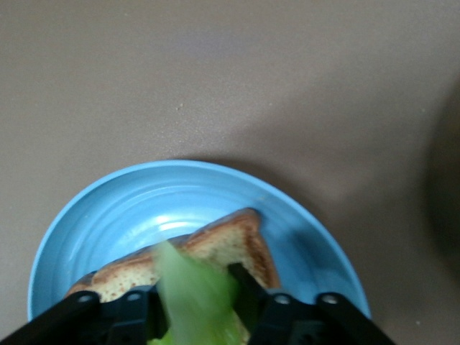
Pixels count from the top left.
offset to the slice, gripper frame (m; count right and up and forward as positive) = (0.010, 0.027, -0.017)
